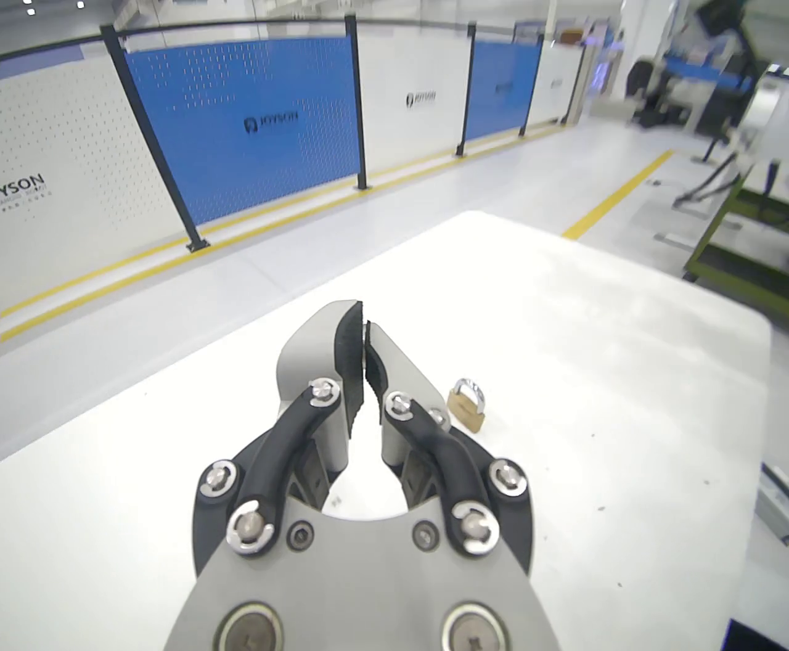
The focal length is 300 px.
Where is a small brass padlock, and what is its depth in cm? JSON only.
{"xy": [470, 412], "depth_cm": 31.0}
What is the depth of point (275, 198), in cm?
216.1
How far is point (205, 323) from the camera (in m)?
1.401
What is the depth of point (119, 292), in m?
1.564
